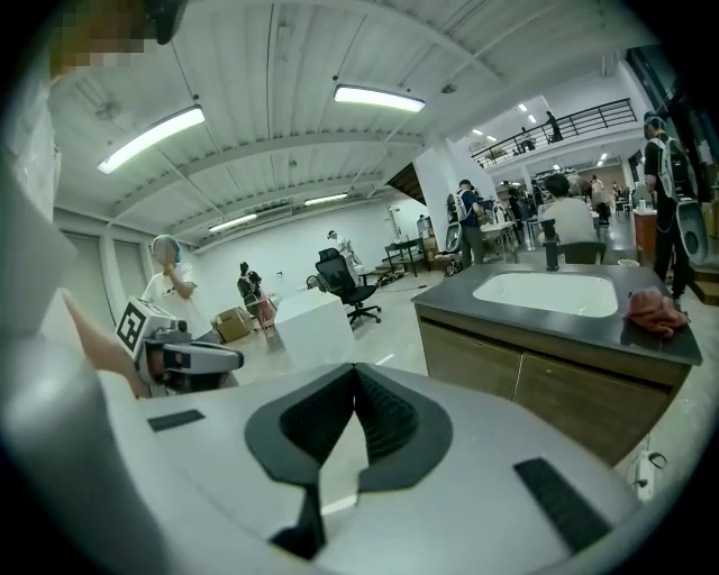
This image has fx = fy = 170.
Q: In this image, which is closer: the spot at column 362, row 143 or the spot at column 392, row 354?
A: the spot at column 392, row 354
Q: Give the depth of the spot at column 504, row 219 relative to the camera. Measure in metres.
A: about 2.15 meters
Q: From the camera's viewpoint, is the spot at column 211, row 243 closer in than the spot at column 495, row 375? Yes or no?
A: no
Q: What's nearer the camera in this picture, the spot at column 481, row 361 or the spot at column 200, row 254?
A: the spot at column 481, row 361
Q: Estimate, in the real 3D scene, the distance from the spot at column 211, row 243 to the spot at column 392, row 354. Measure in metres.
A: about 5.01 meters
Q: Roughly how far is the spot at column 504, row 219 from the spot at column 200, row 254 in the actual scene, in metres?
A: about 6.78 meters
